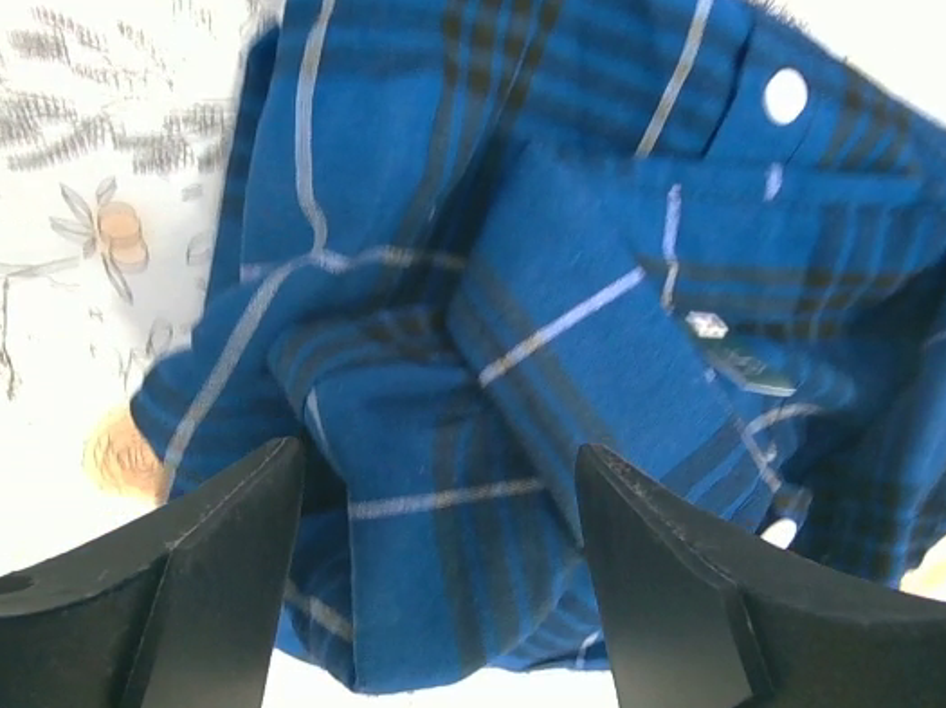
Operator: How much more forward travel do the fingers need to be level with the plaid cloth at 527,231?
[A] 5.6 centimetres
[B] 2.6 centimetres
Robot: A
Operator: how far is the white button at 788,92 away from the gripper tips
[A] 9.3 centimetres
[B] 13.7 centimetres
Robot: B
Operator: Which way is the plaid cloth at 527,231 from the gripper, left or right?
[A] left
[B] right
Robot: B
